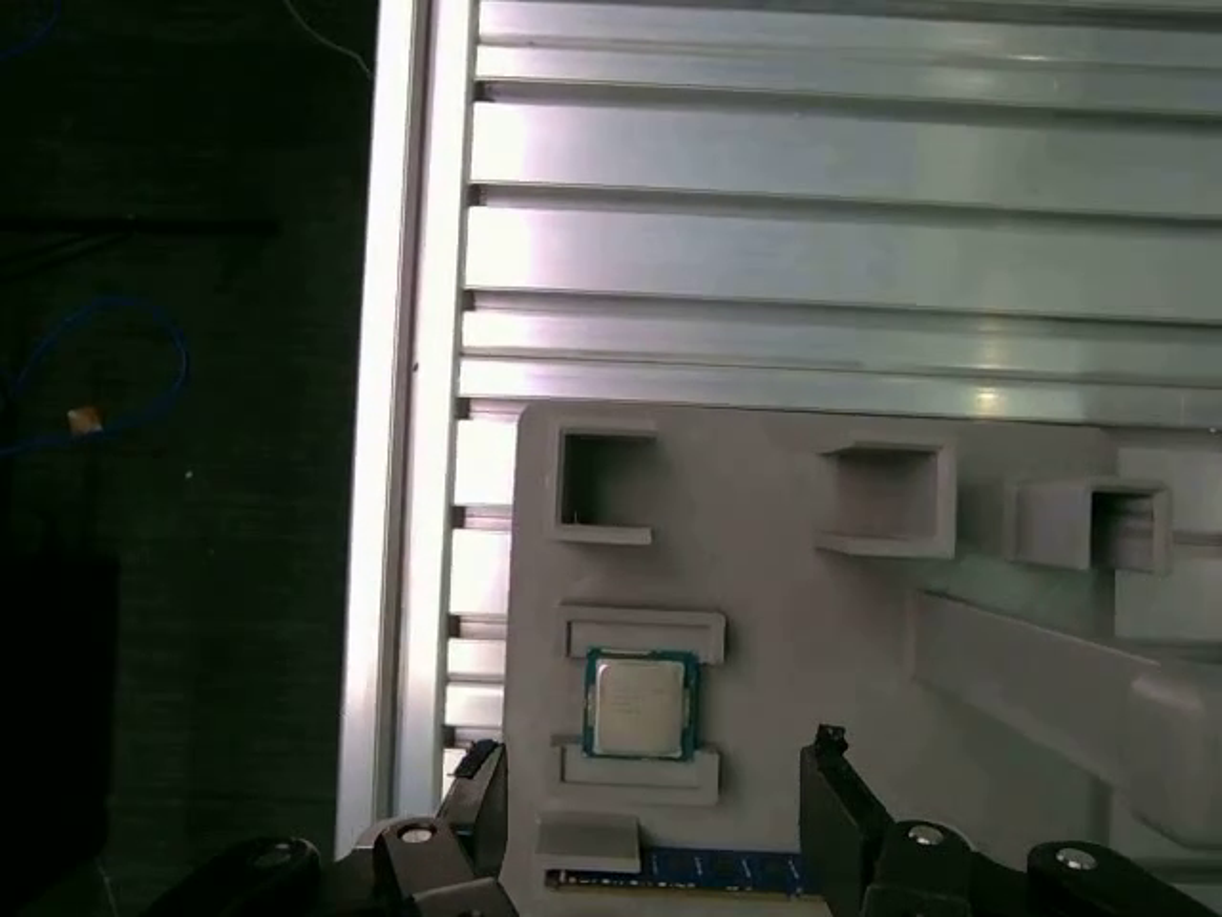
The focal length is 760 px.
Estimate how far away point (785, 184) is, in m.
0.282
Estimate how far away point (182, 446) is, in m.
1.136
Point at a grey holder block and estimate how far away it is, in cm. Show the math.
Location: (587, 625)
Edges: (561, 631), (725, 638)
Size in the image = sqrt((725 - 561)^2 + (638 - 631)^2) = 164 px
Real size: about 5.6 cm
Distance = focal length * real size / size in the image = 760 * 5.6 / 164 = 26.0 cm
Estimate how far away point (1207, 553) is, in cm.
28.0
